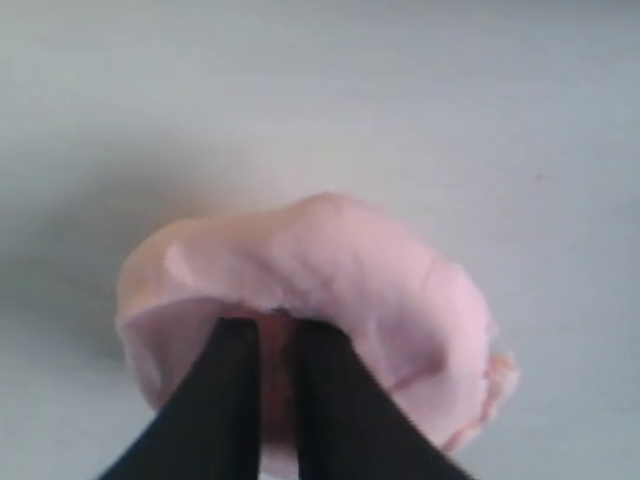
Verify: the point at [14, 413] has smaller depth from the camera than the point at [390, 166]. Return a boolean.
False
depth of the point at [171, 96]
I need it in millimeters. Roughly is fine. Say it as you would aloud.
One hundred thirty millimetres.
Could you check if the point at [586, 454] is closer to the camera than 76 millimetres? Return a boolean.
False
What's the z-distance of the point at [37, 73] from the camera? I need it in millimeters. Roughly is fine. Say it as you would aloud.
One hundred twenty-nine millimetres.
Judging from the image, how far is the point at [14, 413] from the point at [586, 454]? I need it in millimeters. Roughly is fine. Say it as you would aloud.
One hundred fifteen millimetres.
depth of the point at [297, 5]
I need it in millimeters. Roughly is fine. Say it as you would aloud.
One hundred twenty-three millimetres.
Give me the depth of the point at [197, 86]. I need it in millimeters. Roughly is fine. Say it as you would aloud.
One hundred twenty-nine millimetres.
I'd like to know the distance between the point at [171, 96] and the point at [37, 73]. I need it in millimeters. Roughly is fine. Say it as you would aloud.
Twenty-four millimetres.
